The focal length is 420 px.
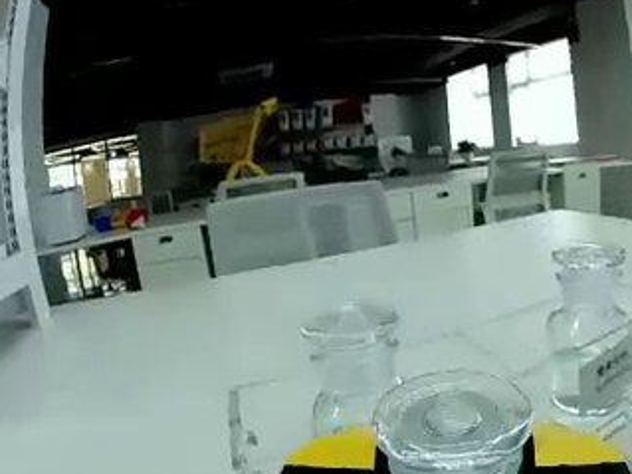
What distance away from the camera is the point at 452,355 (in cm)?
40.4

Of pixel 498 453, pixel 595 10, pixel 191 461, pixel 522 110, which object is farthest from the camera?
pixel 522 110

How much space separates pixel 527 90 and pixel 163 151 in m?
4.753

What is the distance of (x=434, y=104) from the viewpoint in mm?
5313

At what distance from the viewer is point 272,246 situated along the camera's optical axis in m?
0.961

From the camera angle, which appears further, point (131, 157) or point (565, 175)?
point (131, 157)

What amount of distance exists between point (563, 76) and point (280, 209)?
15.338 ft

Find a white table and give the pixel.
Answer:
(105, 413)

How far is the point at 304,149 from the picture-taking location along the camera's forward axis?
5.308 metres

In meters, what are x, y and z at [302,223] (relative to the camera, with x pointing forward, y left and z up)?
(0.976, 0.033, 0.032)

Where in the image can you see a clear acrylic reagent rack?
[256,435]

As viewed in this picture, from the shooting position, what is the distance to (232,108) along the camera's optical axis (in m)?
5.310

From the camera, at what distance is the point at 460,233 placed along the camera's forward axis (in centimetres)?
96.5

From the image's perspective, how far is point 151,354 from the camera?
1.767 ft

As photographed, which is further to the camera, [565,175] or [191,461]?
[565,175]

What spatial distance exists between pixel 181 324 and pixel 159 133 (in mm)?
5012

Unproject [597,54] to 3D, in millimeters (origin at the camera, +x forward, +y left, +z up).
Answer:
(3138, -2637, 1843)

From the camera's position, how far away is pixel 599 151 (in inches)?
132.25

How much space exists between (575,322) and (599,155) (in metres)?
4.217
